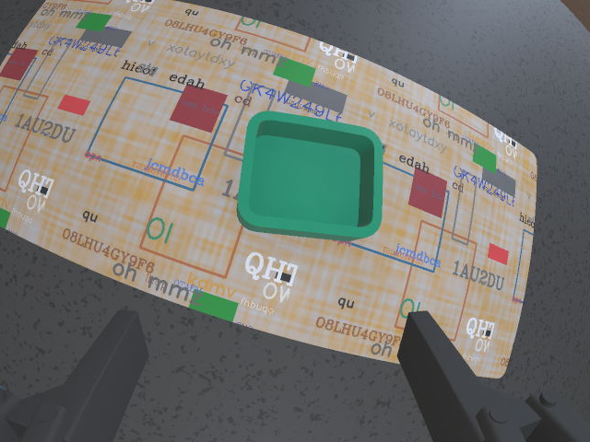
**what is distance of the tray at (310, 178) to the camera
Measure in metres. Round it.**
roughly 0.23 m

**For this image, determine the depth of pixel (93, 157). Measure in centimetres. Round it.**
roughly 20 cm

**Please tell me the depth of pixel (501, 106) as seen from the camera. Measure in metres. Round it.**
roughly 0.29 m

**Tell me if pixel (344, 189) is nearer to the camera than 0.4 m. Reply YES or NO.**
YES

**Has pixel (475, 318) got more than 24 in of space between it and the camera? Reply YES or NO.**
NO

